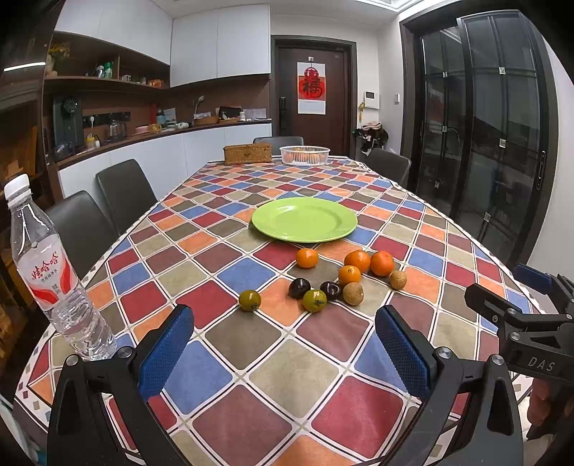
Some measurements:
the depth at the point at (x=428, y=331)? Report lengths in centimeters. approx. 21.8 centimeters
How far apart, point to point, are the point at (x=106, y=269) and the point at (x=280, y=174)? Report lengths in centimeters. approx. 71.8 centimeters
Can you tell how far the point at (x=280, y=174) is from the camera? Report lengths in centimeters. approx. 86.9 centimeters
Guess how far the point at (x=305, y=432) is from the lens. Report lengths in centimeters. approx. 13.6 centimeters
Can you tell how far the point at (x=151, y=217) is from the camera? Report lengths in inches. approx. 21.2 inches
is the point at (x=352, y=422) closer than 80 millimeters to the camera no
